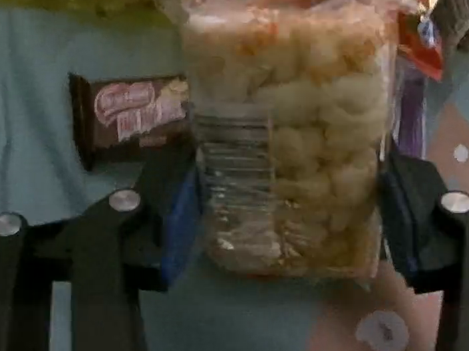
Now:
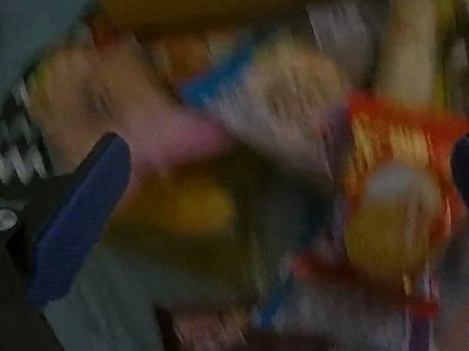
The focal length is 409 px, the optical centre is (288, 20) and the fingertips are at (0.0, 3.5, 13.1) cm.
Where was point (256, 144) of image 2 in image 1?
out of view
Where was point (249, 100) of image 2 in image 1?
out of view
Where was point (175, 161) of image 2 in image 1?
out of view
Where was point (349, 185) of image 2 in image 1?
out of view
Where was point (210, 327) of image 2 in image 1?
[139, 100]
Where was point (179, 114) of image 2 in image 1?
out of view
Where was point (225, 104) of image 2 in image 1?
out of view
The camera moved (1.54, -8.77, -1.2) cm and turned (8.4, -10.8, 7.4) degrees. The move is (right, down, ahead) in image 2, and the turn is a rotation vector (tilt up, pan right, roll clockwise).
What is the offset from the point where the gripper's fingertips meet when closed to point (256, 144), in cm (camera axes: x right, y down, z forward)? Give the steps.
Match in image 1: out of view, so can't triangulate
Depth by eye ~ 16.2 cm
Right of the camera ~ -1.3 cm
Down from the camera ~ 5.1 cm
Offset = (right, down, depth) - fingertips = (-1.3, 5.1, 16.2) - (0.0, 3.5, 13.1) = (-1.3, 1.6, 3.1) cm
Between the fingers? no
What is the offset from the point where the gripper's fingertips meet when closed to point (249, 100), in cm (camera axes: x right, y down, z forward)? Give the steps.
Match in image 1: out of view, so can't triangulate
Depth by eye ~ 17.1 cm
Right of the camera = (x - centre x) * depth / focal length = (249 - 288) * 17.1 / 409 = -1.6 cm
Down from the camera = (y - centre y) * depth / focal length = (100 - 20) * 17.1 / 409 = 3.3 cm
Offset = (right, down, depth) - fingertips = (-1.6, 3.3, 17.1) - (0.0, 3.5, 13.1) = (-1.6, -0.2, 4.0) cm
Between the fingers? no
